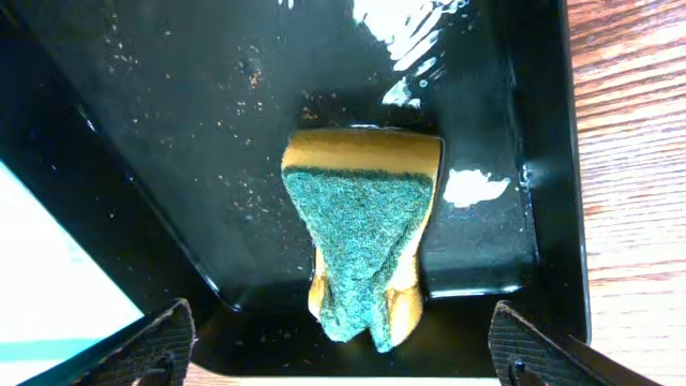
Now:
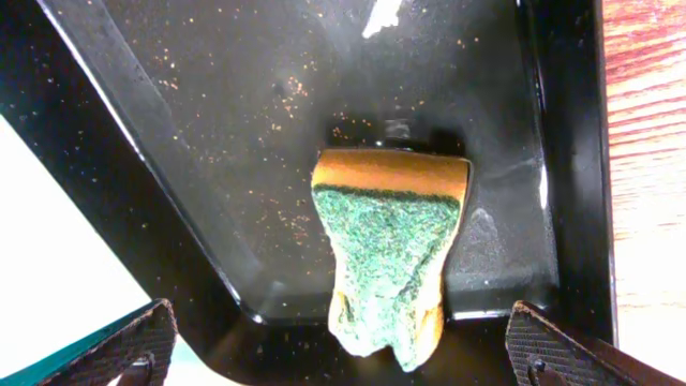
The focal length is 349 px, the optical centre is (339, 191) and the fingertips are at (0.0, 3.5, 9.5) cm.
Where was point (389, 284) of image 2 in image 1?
[365, 267]
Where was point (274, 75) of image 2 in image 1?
[241, 54]
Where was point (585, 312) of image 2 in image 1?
[560, 286]
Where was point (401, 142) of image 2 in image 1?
[373, 120]
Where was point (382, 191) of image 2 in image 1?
[353, 171]
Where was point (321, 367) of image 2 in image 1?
[300, 353]
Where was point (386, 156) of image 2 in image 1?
[357, 135]
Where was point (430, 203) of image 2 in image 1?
[402, 181]
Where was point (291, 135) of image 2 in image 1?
[259, 117]
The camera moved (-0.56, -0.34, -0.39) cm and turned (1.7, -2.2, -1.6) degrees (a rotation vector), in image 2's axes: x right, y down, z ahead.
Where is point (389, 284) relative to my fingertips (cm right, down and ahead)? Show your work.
Same point in image 1: (365, 267)
Lens distortion: small
Corrected for the turn = (365, 267) rotated by (-1.7, 2.2, 1.6) degrees = (376, 279)
Disparity in x = 376 − 389 = -13 px
Pixels from centre = 376 − 339 = 37 px
Depth = (focal length × move right − pixels from centre × move ahead) ÷ disparity = (349 × (-0.56) − 37 × (-0.39)) ÷ (-13) = (-195.44 − (-14.43)) ÷ (-13) = -181.01 ÷ (-13) = 13.9 cm
Right of the camera = (x − centre x) × depth ÷ focal length = (389 − 339) × 13.9 ÷ 349 = 2.0 cm
Down from the camera = (y − centre y) × depth ÷ focal length = (284 − 191) × 13.9 ÷ 349 = 3.7 cm
Offset = (right, down, depth) − fingertips = (2.0, 3.7, 13.9) − (0.0, 3.5, 9.5) = (2.0, 0.2, 4.4) cm
Between the fingers? no
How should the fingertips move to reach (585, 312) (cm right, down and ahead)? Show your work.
Same point in image 1: (560, 286)
Lens distortion: small
Corrected for the turn = (560, 286) rotated by (-1.7, 2.2, 1.6) degrees = (578, 306)
Disparity in x = 578 − 585 = -7 px, too small to triangulate
Estimated depth ≈ 12.6 cm
Right of the camera = (x − centre x) × depth ÷ focal length = (585 − 339) × 12.6 ÷ 349 = 8.9 cm
Down from the camera = (y − centre y) × depth ÷ focal length = (312 − 191) × 12.6 ÷ 349 = 4.4 cm
Offset = (right, down, depth) − fingertips = (8.9, 4.4, 12.6) − (0.0, 3.5, 9.5) = (8.9, 0.9, 3.1) cm
Between the fingers? no
